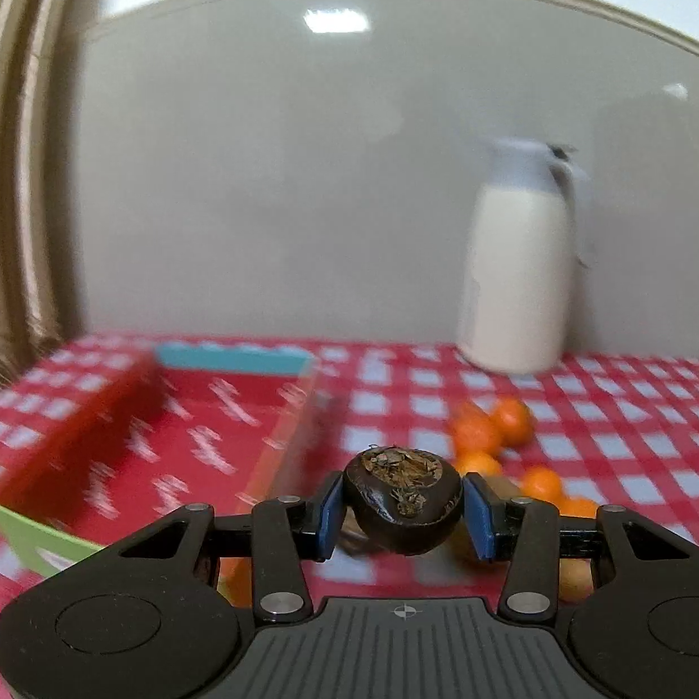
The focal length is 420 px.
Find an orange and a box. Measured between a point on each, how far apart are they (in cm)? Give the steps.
Orange: pixel (513, 417), depth ≈ 32.6 cm
Box: pixel (213, 424), depth ≈ 33.7 cm
Difference in the image plane ≈ 25.1 cm
Depth difference = 33.7 - 32.6 = 1.1 cm
Straight-line distance = √(difference in the image plane² + depth difference²) = √(25.1² + 1.1²) = 25.1 cm
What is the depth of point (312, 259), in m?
0.54
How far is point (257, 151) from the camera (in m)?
0.48
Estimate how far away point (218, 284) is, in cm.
55.2
